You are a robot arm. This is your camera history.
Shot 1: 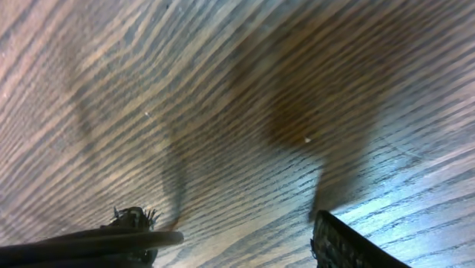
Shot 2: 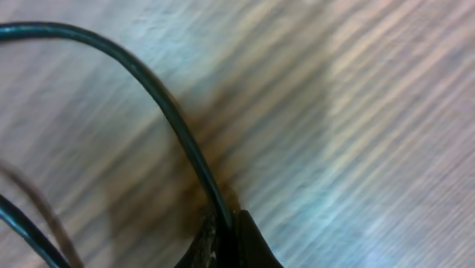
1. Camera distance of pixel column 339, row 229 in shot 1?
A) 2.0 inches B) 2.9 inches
B
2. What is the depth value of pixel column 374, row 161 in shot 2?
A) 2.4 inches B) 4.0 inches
B
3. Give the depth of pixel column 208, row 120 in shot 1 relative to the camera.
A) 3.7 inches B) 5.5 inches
A
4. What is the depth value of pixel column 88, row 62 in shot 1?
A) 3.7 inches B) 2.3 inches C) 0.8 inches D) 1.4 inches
A
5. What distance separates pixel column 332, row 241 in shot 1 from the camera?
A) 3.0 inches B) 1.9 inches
A
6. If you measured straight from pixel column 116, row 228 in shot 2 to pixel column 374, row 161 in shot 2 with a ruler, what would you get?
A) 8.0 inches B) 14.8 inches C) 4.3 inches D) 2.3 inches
C
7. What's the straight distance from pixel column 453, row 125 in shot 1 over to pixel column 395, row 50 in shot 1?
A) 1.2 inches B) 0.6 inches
A
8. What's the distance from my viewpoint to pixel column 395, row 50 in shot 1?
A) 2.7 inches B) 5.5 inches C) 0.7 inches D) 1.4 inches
A
